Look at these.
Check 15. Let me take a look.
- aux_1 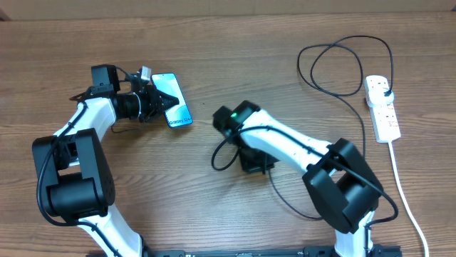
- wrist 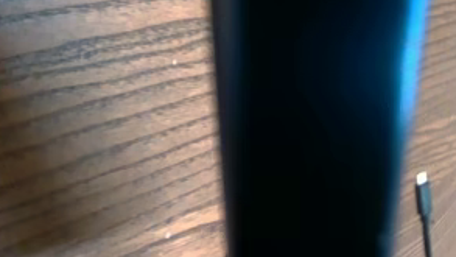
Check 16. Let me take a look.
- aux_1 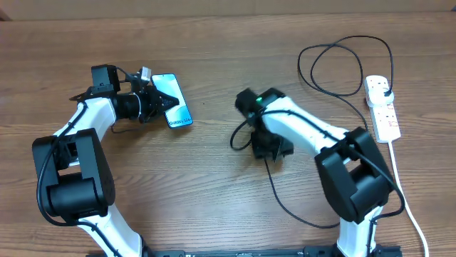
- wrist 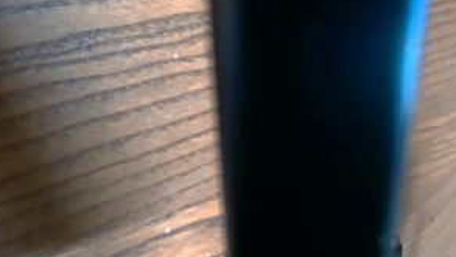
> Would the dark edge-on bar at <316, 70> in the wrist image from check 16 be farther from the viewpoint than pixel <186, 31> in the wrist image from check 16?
No.
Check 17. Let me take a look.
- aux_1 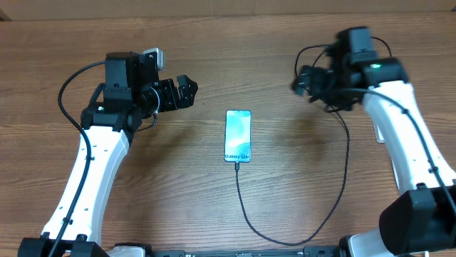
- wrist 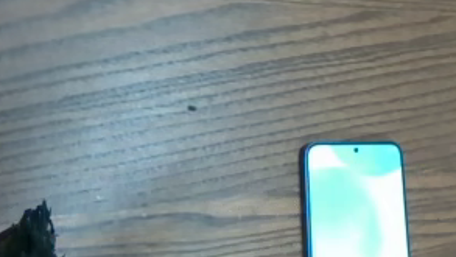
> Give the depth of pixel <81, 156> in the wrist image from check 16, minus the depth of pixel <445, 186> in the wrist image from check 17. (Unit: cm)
-21.0 cm.
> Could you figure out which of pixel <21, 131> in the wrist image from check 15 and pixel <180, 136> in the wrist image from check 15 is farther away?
Pixel <180, 136> in the wrist image from check 15.
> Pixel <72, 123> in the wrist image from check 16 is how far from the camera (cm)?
14.3 cm.
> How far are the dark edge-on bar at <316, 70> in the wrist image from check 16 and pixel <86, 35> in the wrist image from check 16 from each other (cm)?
10.6 cm.
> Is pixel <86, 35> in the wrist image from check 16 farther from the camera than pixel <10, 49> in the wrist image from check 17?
No.
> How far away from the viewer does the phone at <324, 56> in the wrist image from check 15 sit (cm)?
4.3 cm.
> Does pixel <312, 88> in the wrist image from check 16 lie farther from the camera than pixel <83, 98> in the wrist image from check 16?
No.
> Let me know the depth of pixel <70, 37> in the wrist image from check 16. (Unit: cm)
13.7 cm.
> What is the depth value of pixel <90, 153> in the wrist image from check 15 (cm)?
15.0 cm.
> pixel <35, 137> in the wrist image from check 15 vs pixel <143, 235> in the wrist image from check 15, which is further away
Pixel <143, 235> in the wrist image from check 15.
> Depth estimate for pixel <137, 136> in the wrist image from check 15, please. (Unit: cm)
16.1 cm.
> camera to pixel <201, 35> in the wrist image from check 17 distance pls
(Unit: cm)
30.6 cm.
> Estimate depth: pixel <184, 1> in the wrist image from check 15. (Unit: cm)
16.4 cm.
